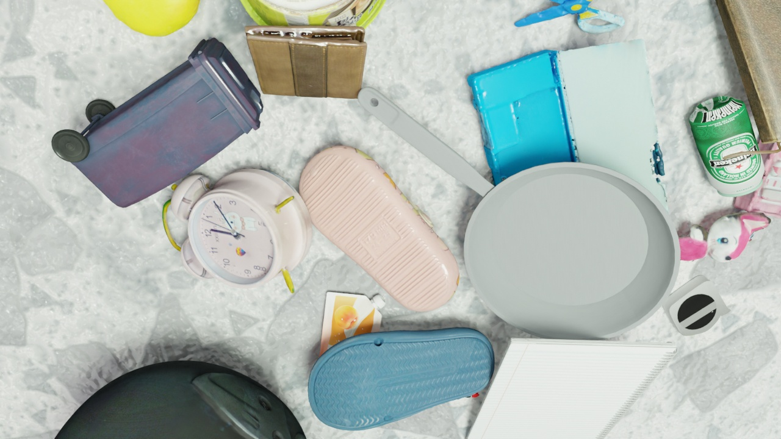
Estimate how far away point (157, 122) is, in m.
0.472
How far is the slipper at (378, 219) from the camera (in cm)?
57.3
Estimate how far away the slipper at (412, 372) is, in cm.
63.0
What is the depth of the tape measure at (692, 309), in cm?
67.8
